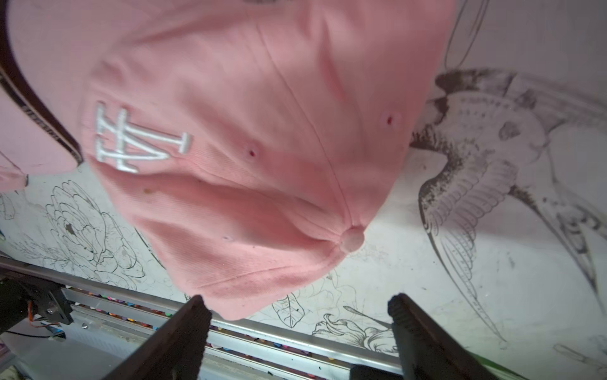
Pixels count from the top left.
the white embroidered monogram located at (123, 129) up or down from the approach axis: up
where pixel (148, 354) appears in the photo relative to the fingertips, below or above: below
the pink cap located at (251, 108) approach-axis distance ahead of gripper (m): 0.029
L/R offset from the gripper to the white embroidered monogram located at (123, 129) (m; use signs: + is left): 0.079
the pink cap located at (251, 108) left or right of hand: left
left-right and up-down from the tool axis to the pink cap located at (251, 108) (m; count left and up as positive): (0.020, 0.075)
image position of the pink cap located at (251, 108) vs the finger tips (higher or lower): higher
